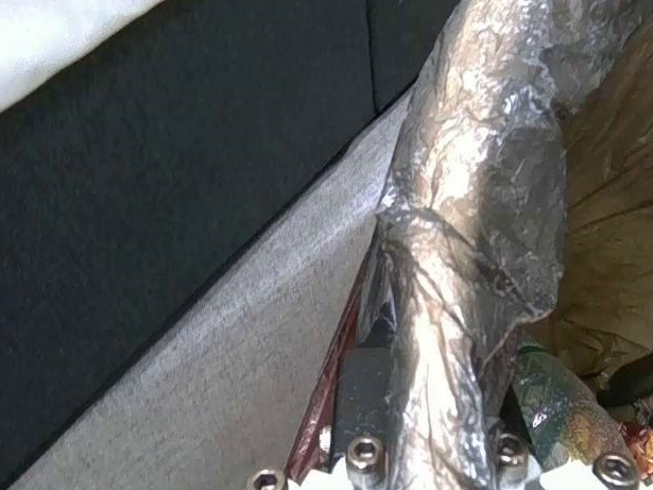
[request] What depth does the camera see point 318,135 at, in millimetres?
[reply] Maybe 351 millimetres.
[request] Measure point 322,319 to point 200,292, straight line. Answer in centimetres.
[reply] About 9.6 centimetres, straight-line.
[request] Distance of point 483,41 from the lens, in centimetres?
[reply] The camera is 12.0 centimetres from point 483,41.
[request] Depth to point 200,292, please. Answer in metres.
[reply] The camera is 0.328 metres from point 200,292.
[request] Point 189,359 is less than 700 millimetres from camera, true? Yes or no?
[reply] yes
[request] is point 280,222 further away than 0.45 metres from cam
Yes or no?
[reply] no
